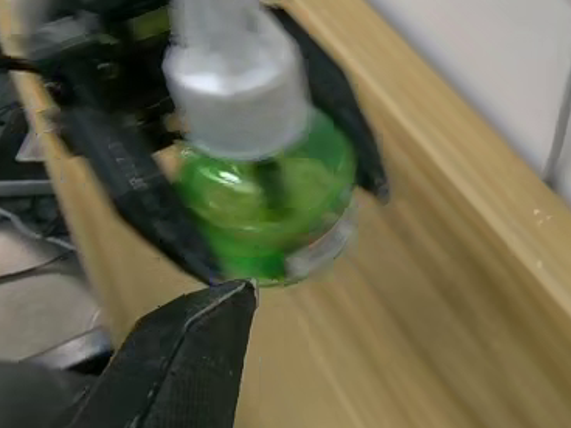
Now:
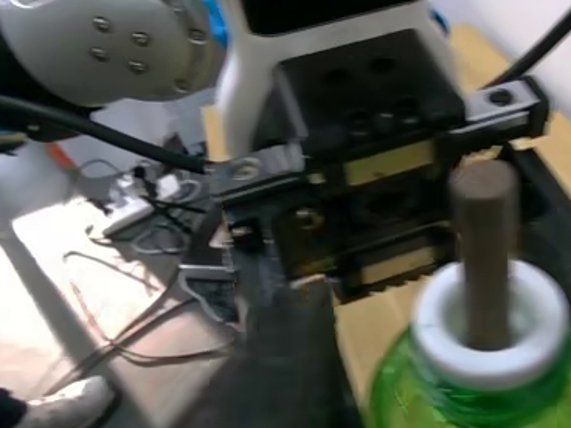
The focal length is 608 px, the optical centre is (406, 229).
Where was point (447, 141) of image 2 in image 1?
hidden
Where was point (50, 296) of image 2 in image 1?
out of view
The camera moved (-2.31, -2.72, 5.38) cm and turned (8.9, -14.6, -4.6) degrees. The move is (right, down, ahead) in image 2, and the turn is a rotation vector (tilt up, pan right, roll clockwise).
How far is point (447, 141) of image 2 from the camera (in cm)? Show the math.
In image 1: hidden, so can't triangulate
Depth ~ 12.8 cm
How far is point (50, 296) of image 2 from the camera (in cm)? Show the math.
In image 1: out of view, so can't triangulate
Depth ~ 134.2 cm
